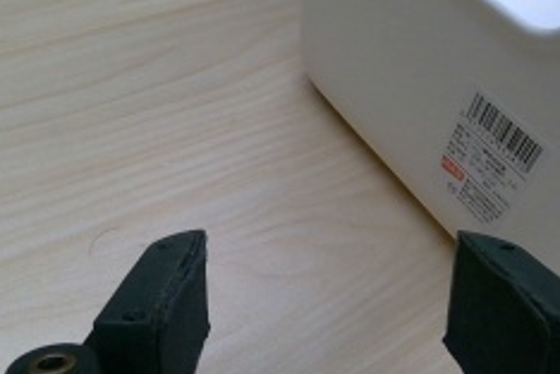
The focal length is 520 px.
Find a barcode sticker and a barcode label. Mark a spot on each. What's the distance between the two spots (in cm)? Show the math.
Barcode sticker: pixel (494, 157), depth ≈ 14.5 cm
Barcode label: pixel (487, 113), depth ≈ 14.0 cm
Offset in the image plane ≈ 1.2 cm
Depth offset = 14.5 - 14.0 = 0.5 cm
Straight-line distance = √(offset in the image plane² + depth offset²) = √(1.2² + 0.5²) = 1.3 cm
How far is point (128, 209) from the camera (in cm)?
19.1
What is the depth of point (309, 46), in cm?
20.9
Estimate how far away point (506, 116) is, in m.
0.14
